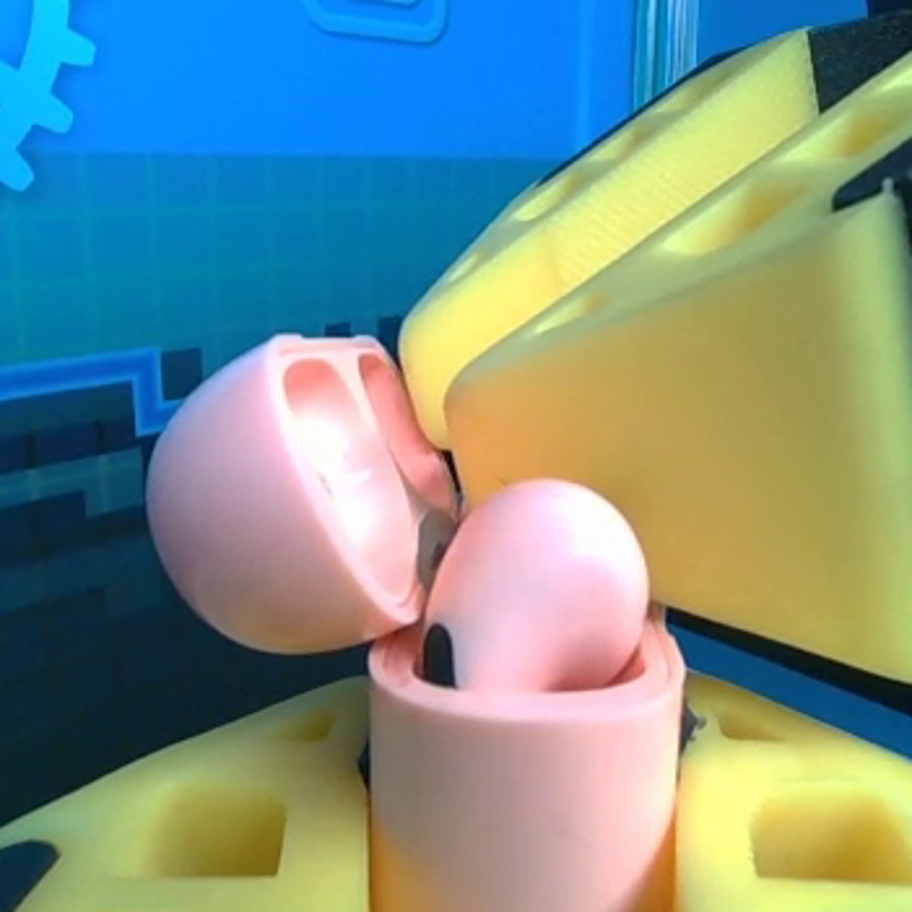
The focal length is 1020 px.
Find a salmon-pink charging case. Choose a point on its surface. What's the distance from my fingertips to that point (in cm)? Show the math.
Where the fingertips would meet: pixel (522, 739), depth ≈ 9.3 cm
Salmon-pink charging case: pixel (297, 487), depth ≈ 6.1 cm
Ahead = object depth - fingertip depth = 6.1 - 9.3 = -3.2 cm
Right of the fingertips ≈ -1.4 cm
Down from the fingertips ≈ -2.7 cm
Straight-line distance = sqrt(ahead^2 + right^2 + down^2) = sqrt((-3.2)^2 + (-1.4)^2 + (-2.7)^2) = 4.4 cm
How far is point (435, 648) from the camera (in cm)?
6.6
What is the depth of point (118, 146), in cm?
53.8
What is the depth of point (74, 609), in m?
0.56
